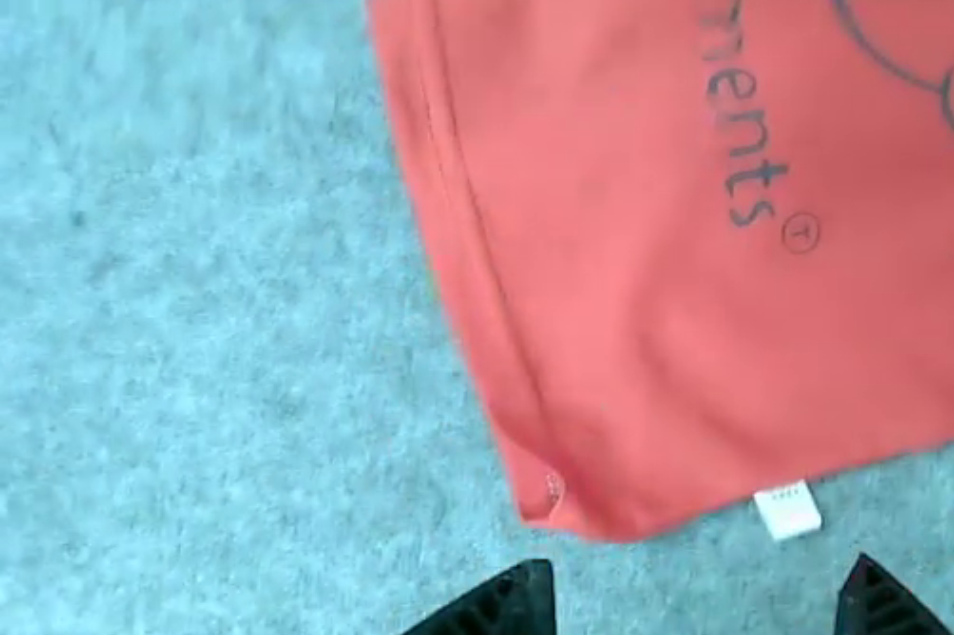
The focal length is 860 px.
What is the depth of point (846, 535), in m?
0.26
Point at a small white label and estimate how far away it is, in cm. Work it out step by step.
Pixel: (787, 510)
Endpoints: (760, 520), (816, 502)
Size in the image = √((816 - 760)² + (520 - 502)²) = 59 px
Real size ≈ 1.7 cm
Distance from the camera = focal length × real size / size in the image = 860 × 1.7 / 59 = 24.8 cm
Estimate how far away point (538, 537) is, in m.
0.26
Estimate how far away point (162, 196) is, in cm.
23.5
